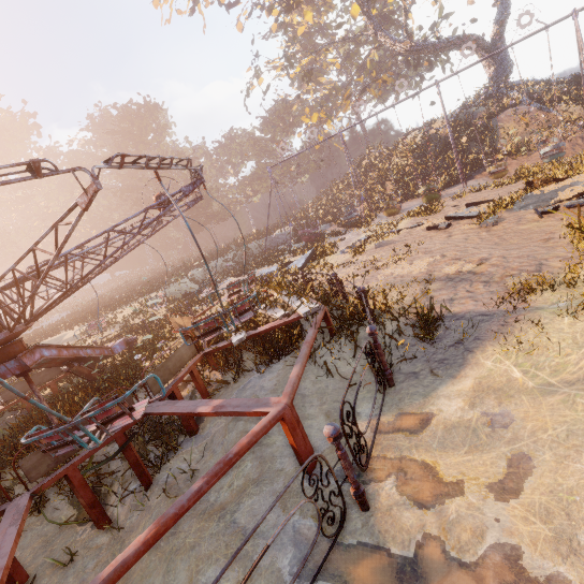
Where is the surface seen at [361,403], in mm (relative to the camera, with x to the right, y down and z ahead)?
(995, 1599, 4980)

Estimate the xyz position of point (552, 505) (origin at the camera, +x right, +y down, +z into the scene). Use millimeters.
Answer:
(2071, 1695, 2777)

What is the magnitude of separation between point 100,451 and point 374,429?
16.9 feet

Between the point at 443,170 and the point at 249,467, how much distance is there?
25.7 meters

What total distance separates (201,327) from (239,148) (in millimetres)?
69248

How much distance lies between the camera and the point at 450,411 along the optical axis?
4147 millimetres

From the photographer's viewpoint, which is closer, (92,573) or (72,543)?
(92,573)

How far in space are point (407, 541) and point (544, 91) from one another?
31.3m

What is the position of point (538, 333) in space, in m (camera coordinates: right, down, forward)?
(3.24, 0.54, 4.56)

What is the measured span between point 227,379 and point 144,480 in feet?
7.62

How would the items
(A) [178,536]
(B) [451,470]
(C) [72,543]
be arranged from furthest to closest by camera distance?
(C) [72,543] > (A) [178,536] > (B) [451,470]

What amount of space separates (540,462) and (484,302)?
3198 millimetres

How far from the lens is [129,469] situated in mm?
5727

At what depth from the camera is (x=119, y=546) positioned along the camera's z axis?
4.62m

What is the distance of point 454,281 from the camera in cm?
724

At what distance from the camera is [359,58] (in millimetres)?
45039

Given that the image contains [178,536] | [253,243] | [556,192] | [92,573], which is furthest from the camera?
[253,243]

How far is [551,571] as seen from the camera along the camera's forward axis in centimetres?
243

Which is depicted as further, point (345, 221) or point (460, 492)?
point (345, 221)

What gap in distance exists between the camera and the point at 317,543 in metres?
3.27

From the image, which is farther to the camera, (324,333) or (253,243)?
(253,243)

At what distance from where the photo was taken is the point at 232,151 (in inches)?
2598

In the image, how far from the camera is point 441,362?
5035 mm
